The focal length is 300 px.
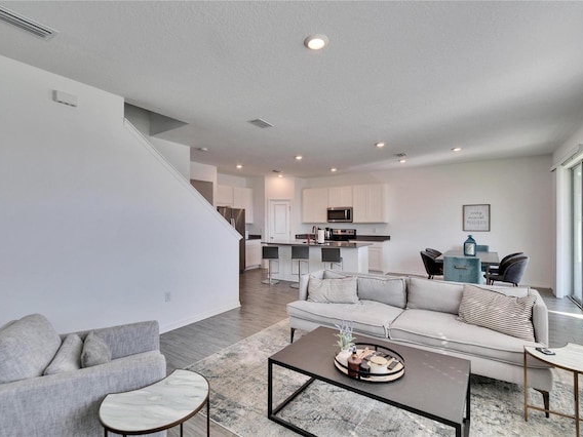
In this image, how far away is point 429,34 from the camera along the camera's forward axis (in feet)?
7.06

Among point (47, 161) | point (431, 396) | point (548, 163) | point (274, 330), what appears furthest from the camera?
point (548, 163)

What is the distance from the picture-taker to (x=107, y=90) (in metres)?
3.11

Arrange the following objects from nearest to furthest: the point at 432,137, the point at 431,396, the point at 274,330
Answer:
the point at 431,396
the point at 274,330
the point at 432,137

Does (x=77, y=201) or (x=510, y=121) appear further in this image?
(x=510, y=121)

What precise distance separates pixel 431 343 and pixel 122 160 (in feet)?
11.9

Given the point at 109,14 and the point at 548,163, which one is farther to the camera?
the point at 548,163

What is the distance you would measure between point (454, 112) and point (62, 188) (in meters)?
4.43

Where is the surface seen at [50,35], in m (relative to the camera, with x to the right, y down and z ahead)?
(-1.79, -1.36, 2.17)

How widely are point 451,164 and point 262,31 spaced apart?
6294 millimetres

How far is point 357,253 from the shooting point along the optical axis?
5964 millimetres

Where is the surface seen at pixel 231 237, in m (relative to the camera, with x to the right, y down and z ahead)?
(-0.97, 0.31, 4.77)

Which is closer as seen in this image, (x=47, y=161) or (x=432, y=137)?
(x=47, y=161)

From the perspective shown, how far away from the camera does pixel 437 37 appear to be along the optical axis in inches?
86.2

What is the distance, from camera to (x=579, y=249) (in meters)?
4.98

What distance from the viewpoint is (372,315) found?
2967mm

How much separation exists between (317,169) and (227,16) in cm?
583

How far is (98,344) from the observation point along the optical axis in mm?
1818

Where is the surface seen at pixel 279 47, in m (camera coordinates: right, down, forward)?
(-0.09, -1.33, 2.31)

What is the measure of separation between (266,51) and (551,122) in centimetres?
409

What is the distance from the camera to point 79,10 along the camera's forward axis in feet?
6.25

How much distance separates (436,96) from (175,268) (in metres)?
3.74

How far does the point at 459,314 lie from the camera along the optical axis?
2.86 metres
